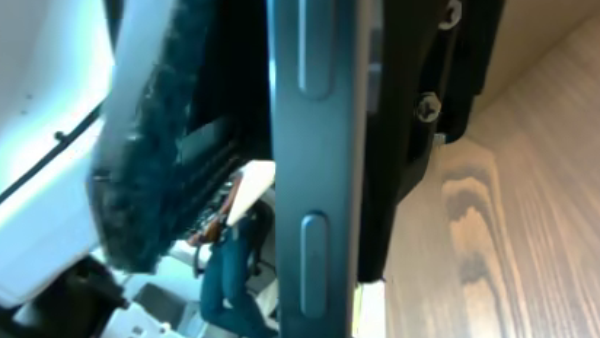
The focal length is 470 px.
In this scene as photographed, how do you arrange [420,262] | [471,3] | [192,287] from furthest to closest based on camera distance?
[192,287] > [420,262] > [471,3]

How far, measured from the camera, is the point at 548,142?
606 mm

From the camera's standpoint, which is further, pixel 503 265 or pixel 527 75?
pixel 527 75

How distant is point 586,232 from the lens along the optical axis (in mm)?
476

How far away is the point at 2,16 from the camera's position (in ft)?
5.49

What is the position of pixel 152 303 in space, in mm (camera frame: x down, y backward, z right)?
(958, -3357, -1047)

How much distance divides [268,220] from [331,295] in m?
2.53

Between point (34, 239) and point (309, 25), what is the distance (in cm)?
30.0

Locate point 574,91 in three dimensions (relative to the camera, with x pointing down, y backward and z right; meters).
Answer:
(-0.104, -0.620, 0.368)

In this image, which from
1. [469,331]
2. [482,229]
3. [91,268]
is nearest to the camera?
[91,268]

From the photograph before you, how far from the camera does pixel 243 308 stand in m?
2.49

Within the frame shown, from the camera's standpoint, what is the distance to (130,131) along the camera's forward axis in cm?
5.9

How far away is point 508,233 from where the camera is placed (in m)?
0.57

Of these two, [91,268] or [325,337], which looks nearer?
[325,337]

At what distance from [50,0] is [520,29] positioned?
152.3 cm

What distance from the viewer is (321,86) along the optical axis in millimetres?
52

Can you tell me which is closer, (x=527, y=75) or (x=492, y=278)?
(x=492, y=278)

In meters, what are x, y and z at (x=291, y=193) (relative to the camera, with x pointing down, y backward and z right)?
(0.003, -0.056, -0.001)

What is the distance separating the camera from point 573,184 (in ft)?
1.74

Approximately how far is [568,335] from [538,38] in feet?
1.57

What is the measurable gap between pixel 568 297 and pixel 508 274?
0.280 feet

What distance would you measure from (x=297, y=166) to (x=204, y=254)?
3.06 metres

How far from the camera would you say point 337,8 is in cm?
4.9
